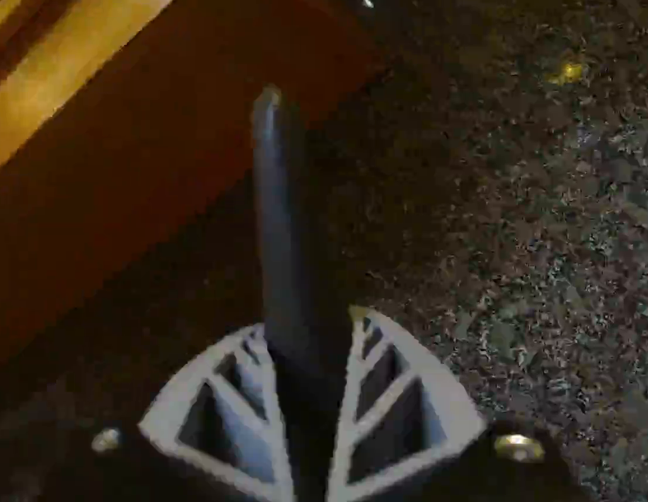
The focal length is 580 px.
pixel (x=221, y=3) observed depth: 11.7in
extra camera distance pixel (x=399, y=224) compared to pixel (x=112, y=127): 6.4in
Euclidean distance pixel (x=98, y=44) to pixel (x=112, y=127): 2.9in
